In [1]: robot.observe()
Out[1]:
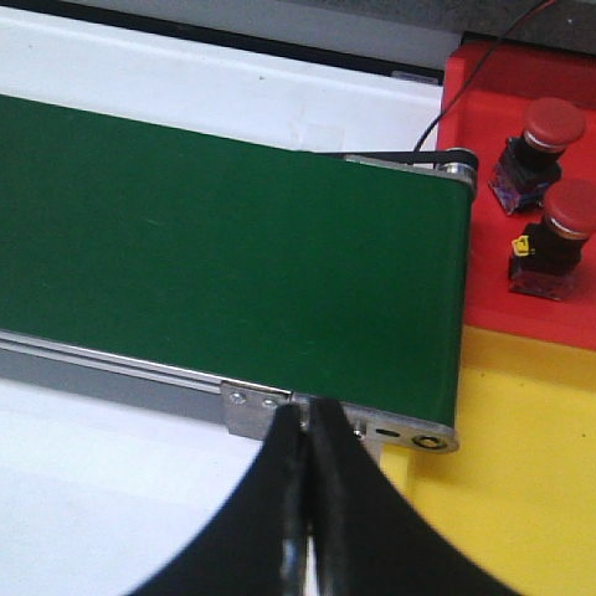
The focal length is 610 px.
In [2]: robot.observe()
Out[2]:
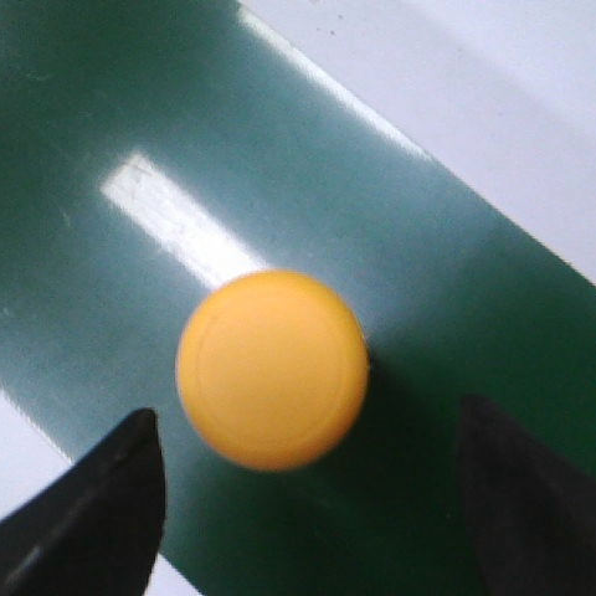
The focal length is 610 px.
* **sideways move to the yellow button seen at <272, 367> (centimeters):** left: 0.9
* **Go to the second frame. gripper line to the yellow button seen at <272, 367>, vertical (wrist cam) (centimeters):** up: 1.3
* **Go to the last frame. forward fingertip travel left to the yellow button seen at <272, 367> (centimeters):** 0.9
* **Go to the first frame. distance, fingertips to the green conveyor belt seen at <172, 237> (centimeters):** 23.1
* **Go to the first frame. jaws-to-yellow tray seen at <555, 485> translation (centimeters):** right: 13.3, down: 14.9, forward: 17.8
